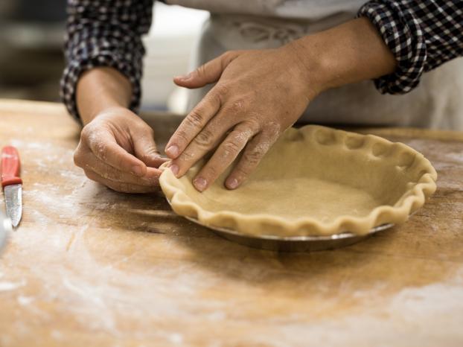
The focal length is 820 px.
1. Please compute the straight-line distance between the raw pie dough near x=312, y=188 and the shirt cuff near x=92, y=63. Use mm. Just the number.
297
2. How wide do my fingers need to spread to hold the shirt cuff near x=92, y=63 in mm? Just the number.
90
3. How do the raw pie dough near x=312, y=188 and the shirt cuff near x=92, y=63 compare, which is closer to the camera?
raw pie dough
